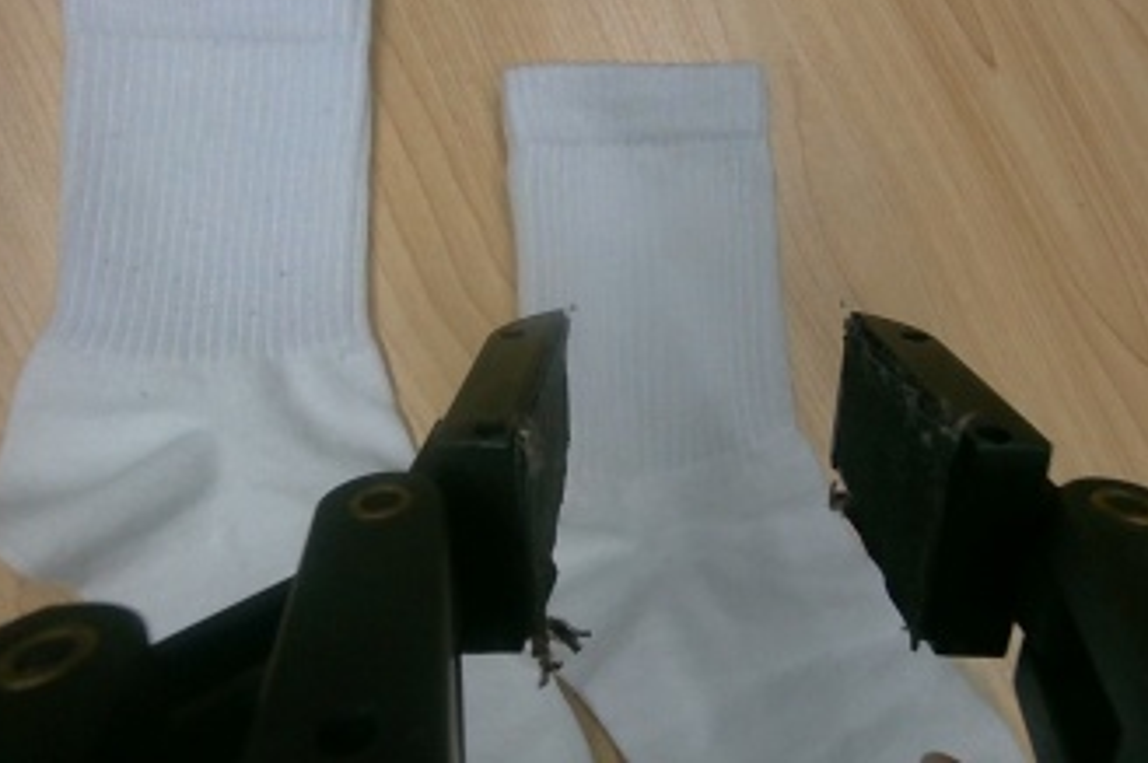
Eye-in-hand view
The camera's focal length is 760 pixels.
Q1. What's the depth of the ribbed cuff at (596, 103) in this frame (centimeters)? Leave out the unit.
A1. 19.9

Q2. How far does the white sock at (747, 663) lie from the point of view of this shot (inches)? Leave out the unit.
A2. 7.7

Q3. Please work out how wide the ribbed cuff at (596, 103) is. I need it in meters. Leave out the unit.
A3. 0.019

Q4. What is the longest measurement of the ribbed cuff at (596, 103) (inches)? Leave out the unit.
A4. 2.8

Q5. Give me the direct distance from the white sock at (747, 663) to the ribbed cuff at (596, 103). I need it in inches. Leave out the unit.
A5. 5.9

